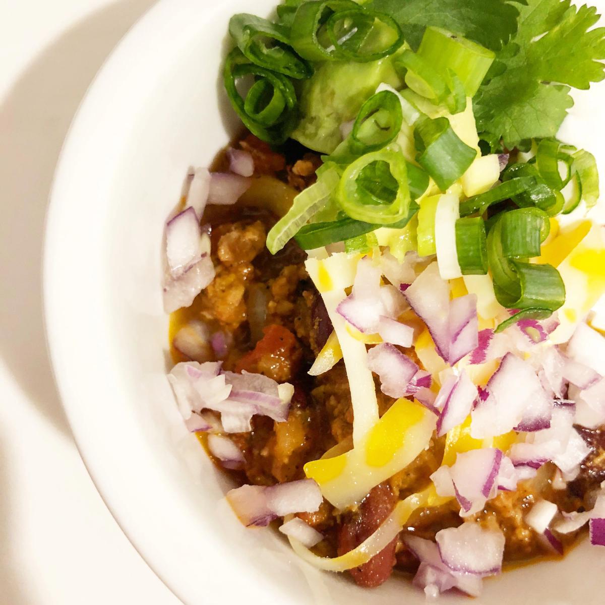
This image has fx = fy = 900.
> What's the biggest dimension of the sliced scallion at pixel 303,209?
0.7 inches.
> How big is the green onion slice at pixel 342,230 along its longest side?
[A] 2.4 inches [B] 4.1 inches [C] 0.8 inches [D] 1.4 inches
C
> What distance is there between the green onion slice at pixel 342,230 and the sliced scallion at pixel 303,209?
0.3 inches.
